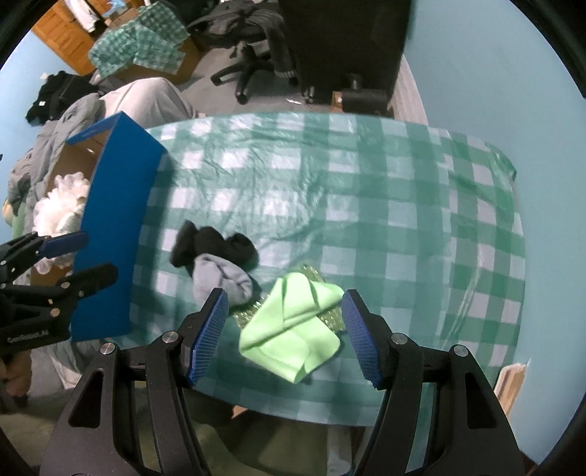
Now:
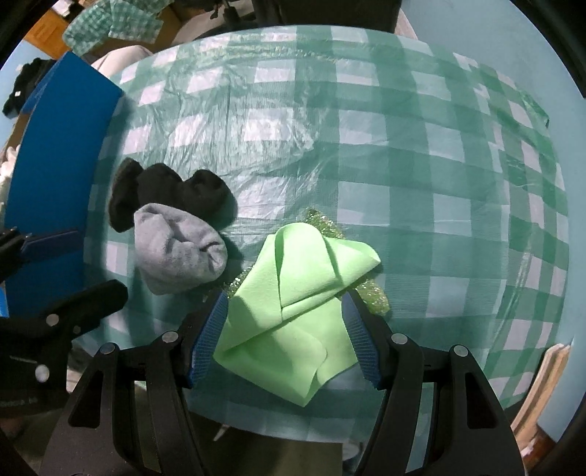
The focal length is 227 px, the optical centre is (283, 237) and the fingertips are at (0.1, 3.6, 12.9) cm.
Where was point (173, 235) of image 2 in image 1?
[222, 275]
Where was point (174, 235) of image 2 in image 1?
[222, 275]
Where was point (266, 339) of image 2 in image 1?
[273, 340]
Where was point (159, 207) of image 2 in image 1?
[211, 257]
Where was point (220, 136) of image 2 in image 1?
[248, 208]
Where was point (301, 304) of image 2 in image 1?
[295, 319]
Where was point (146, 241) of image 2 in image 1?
[205, 278]
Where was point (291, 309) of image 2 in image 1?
[289, 321]
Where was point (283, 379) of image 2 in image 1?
[282, 366]
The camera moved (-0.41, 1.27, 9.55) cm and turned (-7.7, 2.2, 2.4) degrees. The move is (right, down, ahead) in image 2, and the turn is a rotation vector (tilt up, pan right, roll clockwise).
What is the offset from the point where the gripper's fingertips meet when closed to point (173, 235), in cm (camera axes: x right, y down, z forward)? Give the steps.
In image 1: (222, 275)
Lens distortion: too large to triangulate
Depth ≈ 11.9 cm
Right of the camera ≈ -6.3 cm
Down from the camera ≈ -0.1 cm
Offset = (right, down, depth) − fingertips = (-6.3, -0.1, 11.9) − (0.1, 3.6, 12.9) = (-6.4, -3.7, -1.0) cm
Is that point where the fingertips would close? no
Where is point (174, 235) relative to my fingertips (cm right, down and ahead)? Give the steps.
In image 1: (222, 275)
Lens distortion: too large to triangulate
Depth ≈ 12.4 cm
Right of the camera ≈ -6.5 cm
Down from the camera ≈ -0.1 cm
Offset = (right, down, depth) − fingertips = (-6.5, -0.1, 12.4) − (0.1, 3.6, 12.9) = (-6.6, -3.7, -0.5) cm
Is that point where the fingertips would close? no
